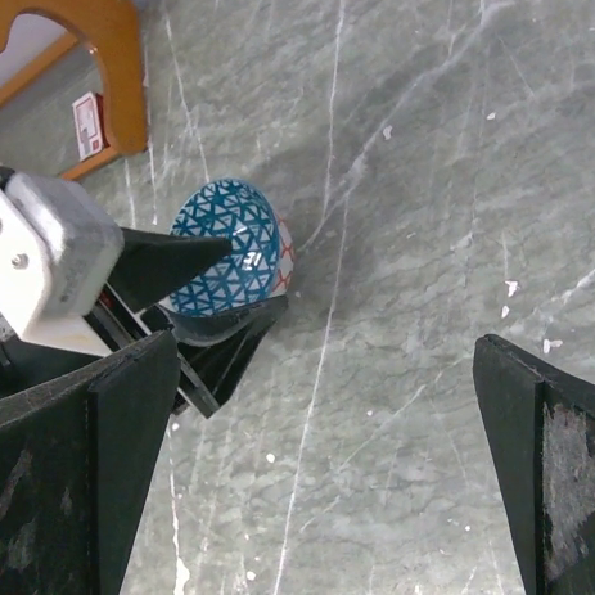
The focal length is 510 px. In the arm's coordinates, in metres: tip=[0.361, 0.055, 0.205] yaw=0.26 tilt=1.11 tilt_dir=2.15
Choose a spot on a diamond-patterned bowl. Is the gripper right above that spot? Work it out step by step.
Diamond-patterned bowl: pixel (226, 208)
Spot straight below the gripper: (506, 348)
Error right in the picture ≈ -0.181 m
Error up in the picture ≈ 0.101 m
Picture right, in the arm's axes = (cos(yaw), sin(yaw)) = (cos(0.26), sin(0.26)) = (0.966, 0.257)
Picture up, in the arm's axes = (-sin(yaw), cos(yaw)) = (-0.257, 0.966)
Move = error right · picture right + error up · picture up = -0.181 · (0.966, 0.257) + 0.101 · (-0.257, 0.966) = (-0.201, 0.051) m
Goal = tip + move = (0.361, 0.055) + (-0.201, 0.051) = (0.160, 0.106) m
Distance to move = √((-0.201)² + 0.051²) = 0.207 m
Lined up (within 0.02 m)? 0.207 ≥ 0.02, so no
